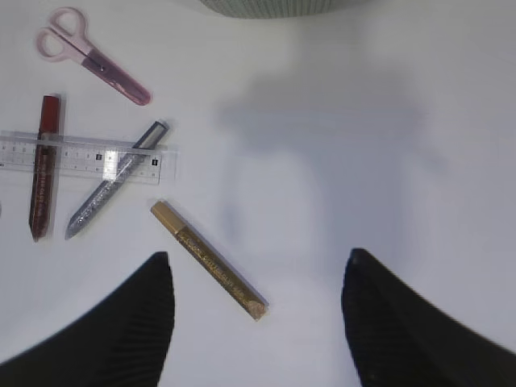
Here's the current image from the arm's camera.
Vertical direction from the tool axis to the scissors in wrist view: up
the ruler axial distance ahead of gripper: 8.9 inches
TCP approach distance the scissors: 11.2 inches
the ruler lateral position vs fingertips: 5.7 inches left
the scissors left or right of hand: left
